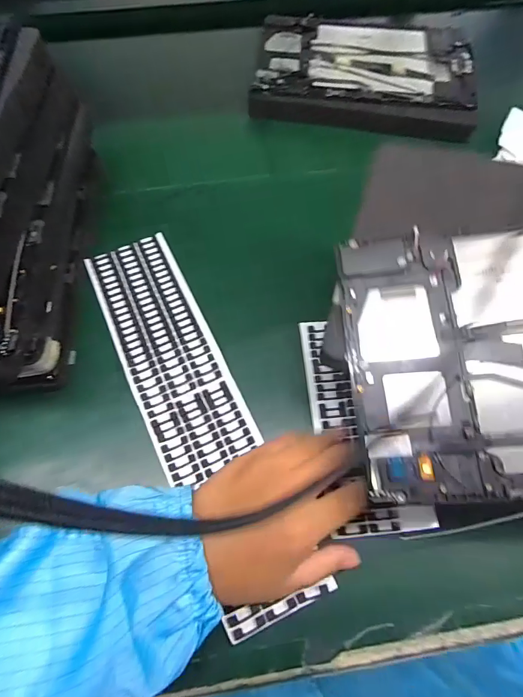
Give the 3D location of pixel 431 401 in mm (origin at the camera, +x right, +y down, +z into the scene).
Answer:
(90, 28, 211)

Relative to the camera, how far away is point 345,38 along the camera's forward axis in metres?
0.464

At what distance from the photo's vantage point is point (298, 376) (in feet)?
0.983

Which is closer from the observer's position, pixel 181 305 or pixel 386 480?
pixel 386 480

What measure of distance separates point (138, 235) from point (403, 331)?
0.253m

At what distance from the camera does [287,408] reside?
11.39 inches

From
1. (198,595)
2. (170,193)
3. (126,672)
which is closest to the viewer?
(126,672)

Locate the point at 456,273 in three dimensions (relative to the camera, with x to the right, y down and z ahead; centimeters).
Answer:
(11.2, -4.3, 22.6)

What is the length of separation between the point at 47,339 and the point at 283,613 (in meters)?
0.233

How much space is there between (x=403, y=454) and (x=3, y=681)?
205 mm

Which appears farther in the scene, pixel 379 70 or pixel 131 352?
pixel 379 70

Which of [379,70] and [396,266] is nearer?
[396,266]

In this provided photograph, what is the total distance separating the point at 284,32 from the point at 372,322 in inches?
16.99

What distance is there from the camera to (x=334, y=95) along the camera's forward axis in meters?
0.416

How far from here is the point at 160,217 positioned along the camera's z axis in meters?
0.370

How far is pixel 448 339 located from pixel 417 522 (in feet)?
0.415

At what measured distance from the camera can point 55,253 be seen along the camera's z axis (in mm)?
292

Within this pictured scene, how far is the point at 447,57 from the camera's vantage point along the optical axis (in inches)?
17.76

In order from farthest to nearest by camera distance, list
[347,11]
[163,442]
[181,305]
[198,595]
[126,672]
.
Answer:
[347,11]
[181,305]
[163,442]
[198,595]
[126,672]

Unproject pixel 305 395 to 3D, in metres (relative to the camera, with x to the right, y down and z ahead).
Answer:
(0.033, 0.035, 0.295)

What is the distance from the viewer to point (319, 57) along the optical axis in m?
0.447

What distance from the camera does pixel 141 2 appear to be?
672 mm

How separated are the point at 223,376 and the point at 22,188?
0.186 meters
